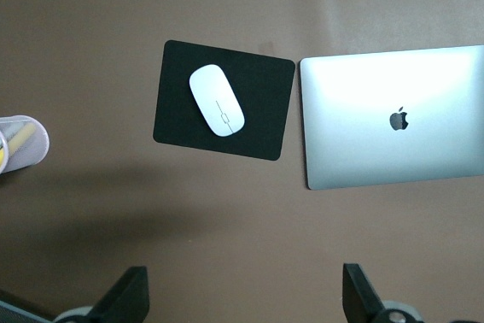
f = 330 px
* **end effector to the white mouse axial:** 0.35 meters
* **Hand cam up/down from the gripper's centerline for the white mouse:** Up
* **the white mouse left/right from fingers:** Left by 0.07 meters
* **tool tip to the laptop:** 0.44 meters
